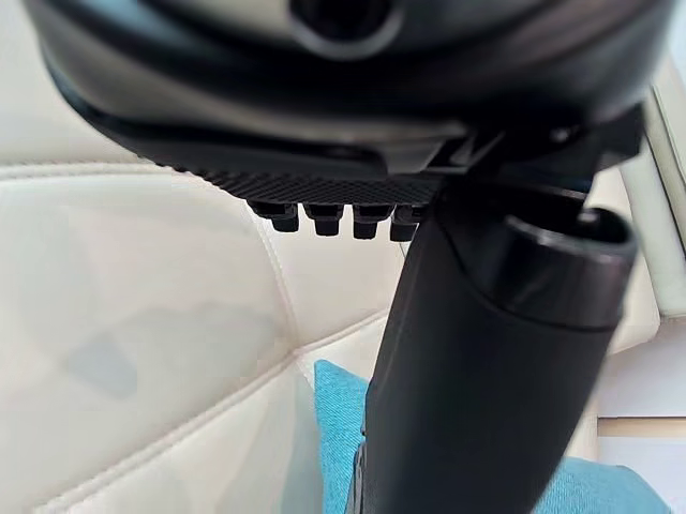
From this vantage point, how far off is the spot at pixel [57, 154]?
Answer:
188 millimetres
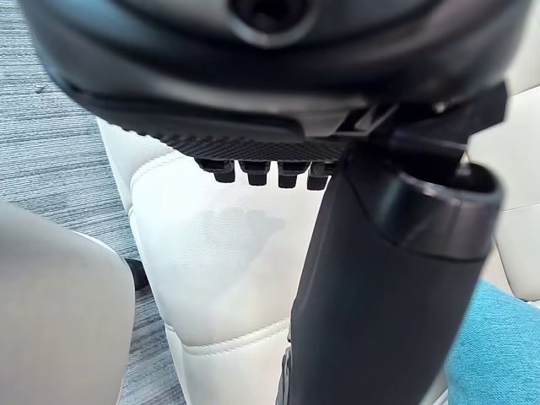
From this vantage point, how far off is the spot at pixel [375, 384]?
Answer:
62 millimetres
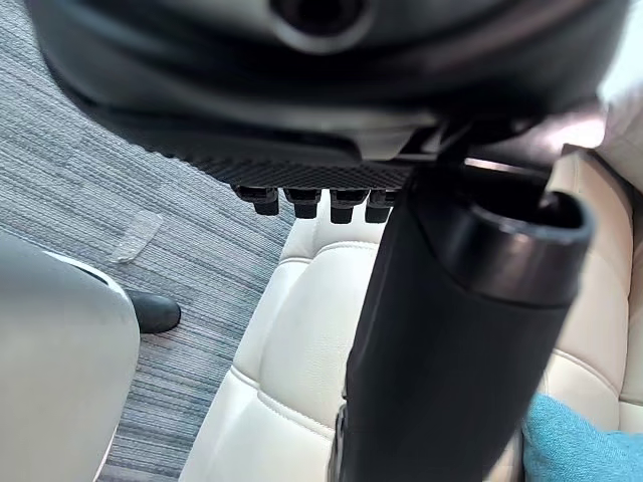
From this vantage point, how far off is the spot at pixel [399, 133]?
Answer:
54 millimetres
